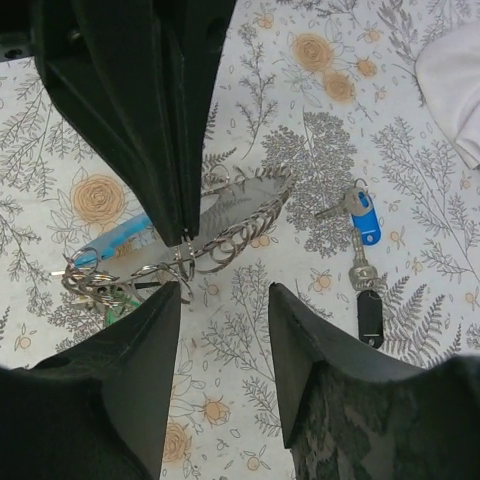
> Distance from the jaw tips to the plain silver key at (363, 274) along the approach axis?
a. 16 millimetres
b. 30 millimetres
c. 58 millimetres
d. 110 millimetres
d
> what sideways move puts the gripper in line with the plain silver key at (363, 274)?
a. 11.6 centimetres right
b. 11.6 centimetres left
a
